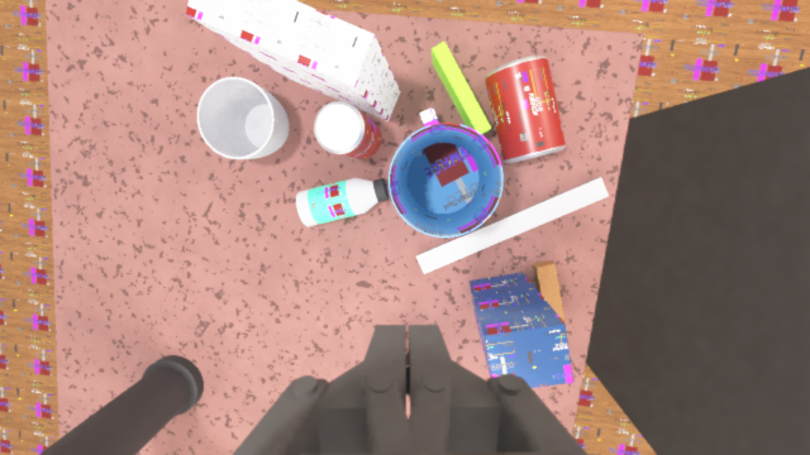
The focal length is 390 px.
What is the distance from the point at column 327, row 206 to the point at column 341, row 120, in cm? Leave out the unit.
14
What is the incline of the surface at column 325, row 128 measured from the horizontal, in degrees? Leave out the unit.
0
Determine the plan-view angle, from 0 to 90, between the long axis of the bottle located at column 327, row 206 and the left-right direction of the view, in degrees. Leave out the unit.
14
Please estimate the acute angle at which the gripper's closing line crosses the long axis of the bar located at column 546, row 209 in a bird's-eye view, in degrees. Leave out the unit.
24
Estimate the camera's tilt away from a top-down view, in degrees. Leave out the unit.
9
